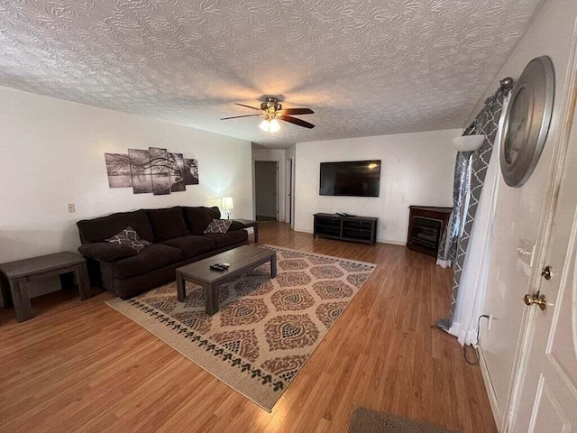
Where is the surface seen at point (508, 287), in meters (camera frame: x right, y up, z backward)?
(1.31, -0.42, -1.37)

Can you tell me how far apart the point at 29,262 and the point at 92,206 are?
931 millimetres

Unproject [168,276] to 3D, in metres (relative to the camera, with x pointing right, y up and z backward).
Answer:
(-1.57, -0.78, -2.99)

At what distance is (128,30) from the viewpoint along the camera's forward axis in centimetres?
148

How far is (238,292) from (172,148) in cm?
281

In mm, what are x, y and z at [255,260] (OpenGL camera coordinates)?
(-407, -541, -2842)

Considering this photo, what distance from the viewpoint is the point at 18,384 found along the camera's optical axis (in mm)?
1567

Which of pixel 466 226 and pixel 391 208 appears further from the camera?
pixel 391 208

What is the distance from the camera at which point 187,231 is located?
12.9ft

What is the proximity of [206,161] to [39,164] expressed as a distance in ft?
7.76

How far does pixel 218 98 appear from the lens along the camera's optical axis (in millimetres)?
2695

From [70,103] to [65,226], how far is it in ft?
5.06

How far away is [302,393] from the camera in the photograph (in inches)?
59.4

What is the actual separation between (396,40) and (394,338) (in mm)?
2334

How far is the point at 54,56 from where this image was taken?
71.1 inches

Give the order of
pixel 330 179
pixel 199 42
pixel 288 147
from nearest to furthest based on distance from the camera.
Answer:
1. pixel 199 42
2. pixel 330 179
3. pixel 288 147

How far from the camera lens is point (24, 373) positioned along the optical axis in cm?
165

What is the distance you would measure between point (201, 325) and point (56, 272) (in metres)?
1.67

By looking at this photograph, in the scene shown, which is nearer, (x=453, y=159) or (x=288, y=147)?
(x=453, y=159)

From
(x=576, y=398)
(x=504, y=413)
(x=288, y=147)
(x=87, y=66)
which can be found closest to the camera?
(x=576, y=398)

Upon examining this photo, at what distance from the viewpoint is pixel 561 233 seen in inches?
33.8

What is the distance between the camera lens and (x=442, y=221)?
392 cm
